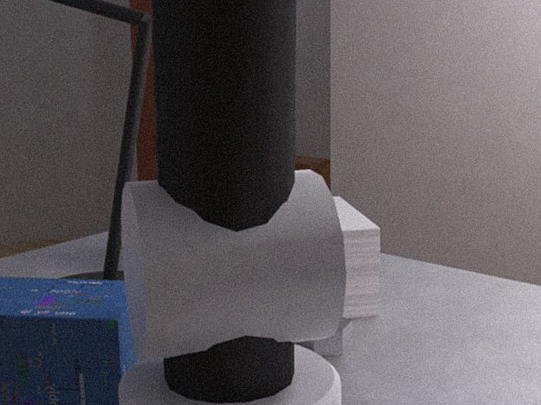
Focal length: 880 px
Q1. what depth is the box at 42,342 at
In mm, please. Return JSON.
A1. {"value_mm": 584}

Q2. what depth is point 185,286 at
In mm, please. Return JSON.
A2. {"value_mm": 478}

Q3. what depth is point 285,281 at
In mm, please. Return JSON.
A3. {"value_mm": 494}

